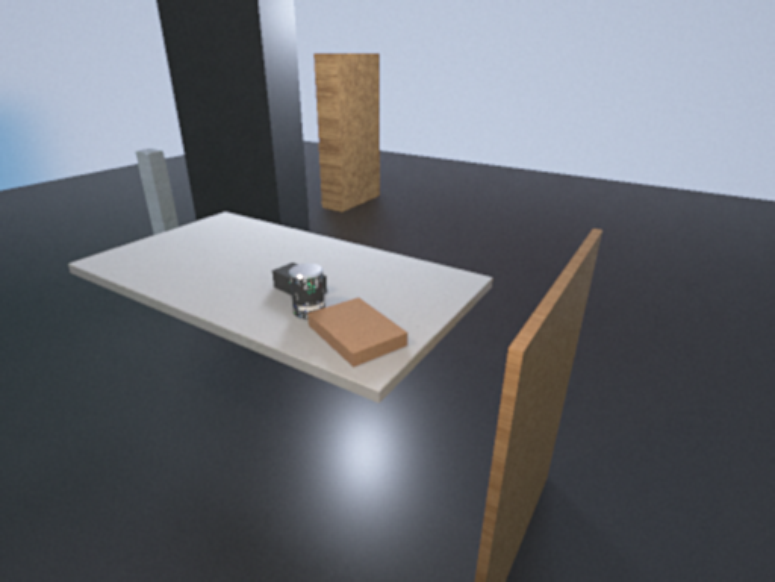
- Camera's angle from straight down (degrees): 63°
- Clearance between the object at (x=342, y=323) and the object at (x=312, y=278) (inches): 0.6 in
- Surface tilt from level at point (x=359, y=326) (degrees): 0°
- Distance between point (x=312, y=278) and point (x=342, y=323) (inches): 4.8 in
